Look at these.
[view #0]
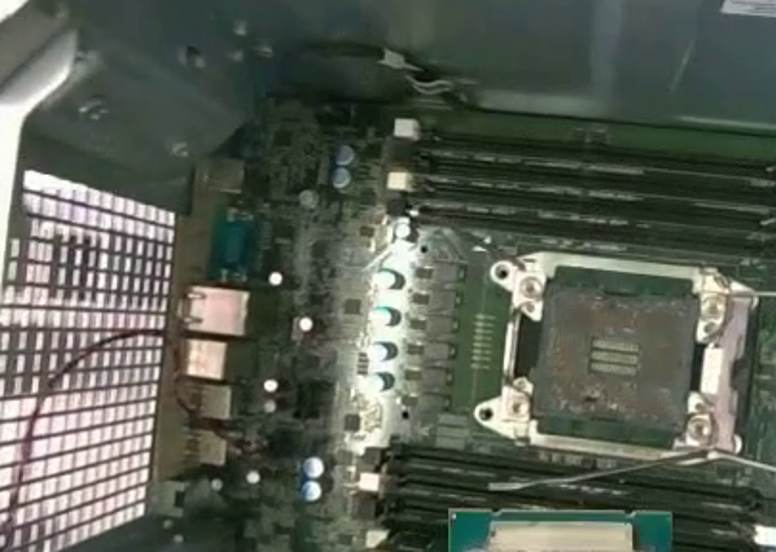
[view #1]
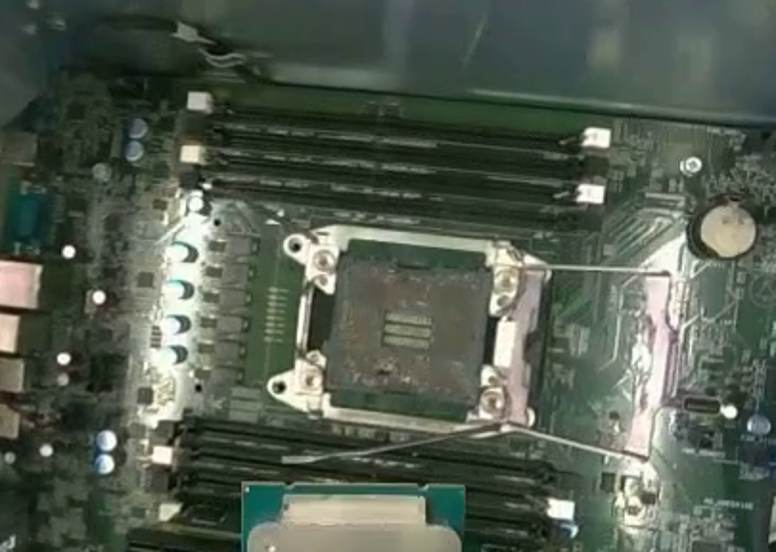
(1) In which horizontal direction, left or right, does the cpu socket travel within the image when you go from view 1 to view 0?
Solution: Right
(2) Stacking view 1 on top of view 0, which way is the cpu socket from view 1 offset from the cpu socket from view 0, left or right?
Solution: Left
